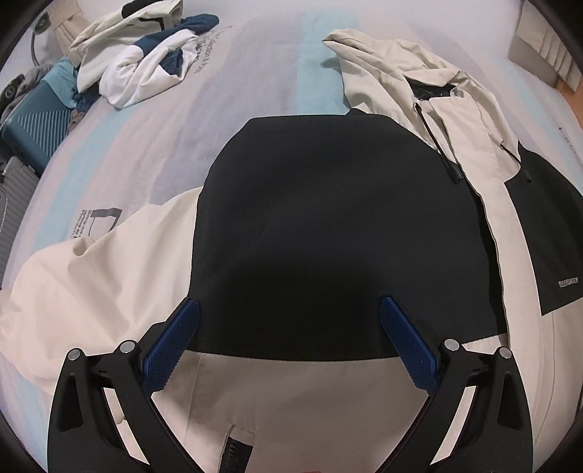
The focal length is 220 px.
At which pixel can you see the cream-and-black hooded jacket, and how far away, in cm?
(339,226), 12.2 cm

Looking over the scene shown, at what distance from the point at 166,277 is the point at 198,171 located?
100 mm

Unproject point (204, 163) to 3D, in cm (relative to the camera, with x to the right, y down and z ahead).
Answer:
(-7.6, -6.7, 18.5)

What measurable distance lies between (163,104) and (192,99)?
6.5 centimetres

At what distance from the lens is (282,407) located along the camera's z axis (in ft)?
0.293

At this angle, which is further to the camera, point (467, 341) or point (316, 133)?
point (316, 133)

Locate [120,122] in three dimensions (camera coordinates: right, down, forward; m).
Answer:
(-0.300, -0.207, 0.275)

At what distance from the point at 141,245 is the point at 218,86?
254 mm

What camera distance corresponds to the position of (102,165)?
223 mm

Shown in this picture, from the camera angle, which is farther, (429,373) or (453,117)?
(453,117)

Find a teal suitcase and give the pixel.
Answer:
(33, 124)

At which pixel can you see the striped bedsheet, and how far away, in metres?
(226, 120), 0.212 metres

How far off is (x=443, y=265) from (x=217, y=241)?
0.440 feet

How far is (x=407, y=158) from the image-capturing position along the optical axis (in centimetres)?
13.1

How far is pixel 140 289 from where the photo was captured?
5.01 inches

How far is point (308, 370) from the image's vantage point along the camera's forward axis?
0.321 ft

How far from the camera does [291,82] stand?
0.769ft

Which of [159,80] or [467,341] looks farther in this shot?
[159,80]

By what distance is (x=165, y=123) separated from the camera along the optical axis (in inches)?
9.20

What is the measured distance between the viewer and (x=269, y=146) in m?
0.132
